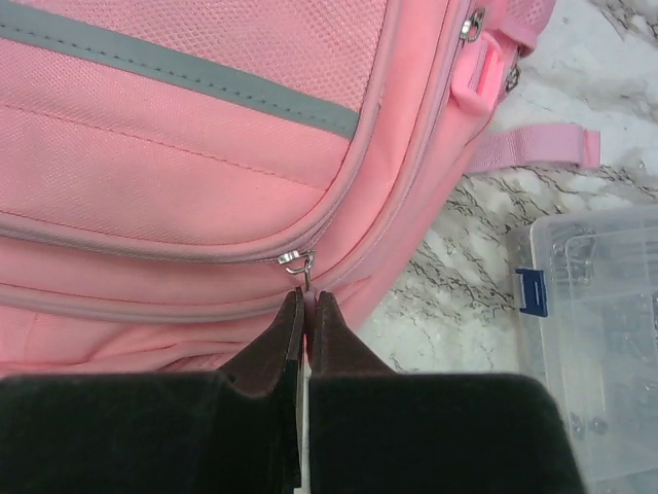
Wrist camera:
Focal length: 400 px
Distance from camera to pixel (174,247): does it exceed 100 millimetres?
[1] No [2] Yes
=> 2
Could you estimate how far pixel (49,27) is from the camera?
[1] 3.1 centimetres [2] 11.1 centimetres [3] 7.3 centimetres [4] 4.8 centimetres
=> 2
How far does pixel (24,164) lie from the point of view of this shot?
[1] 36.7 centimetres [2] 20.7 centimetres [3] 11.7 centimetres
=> 3
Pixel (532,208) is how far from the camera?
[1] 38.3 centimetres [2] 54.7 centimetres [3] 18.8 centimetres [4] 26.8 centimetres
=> 4
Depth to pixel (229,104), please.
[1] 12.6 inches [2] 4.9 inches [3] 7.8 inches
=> 2
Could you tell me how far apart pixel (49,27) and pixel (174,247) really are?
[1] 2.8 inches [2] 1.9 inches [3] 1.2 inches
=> 1
